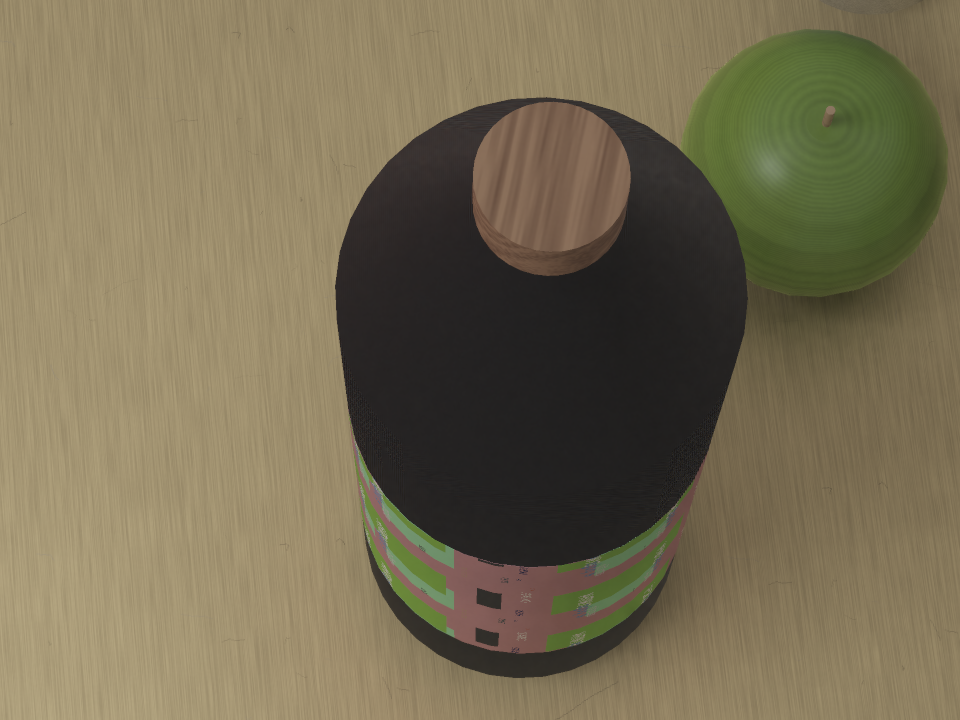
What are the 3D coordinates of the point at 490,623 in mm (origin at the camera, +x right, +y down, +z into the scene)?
(3, 67, 835)

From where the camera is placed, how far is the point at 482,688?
910 mm

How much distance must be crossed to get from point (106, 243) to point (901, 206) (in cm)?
22.9

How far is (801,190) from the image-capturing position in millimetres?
880

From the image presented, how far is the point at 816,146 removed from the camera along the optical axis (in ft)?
2.885

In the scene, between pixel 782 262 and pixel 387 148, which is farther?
pixel 387 148

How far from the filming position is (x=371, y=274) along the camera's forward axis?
0.682 m

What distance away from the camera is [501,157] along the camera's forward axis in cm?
62.2

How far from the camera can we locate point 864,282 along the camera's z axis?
0.905m

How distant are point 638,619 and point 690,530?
35 millimetres

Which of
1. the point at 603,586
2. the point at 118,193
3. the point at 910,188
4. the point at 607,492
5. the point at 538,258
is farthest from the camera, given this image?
the point at 118,193

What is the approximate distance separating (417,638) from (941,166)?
0.640ft

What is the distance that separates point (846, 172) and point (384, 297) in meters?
0.237

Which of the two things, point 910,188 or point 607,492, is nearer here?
point 607,492

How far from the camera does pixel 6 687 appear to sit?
0.909 meters

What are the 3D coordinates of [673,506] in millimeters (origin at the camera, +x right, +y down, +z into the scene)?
(45, 34, 765)

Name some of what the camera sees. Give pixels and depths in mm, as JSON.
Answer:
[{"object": "bottle", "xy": [534, 375], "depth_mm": 659}]

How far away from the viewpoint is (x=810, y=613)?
0.916m
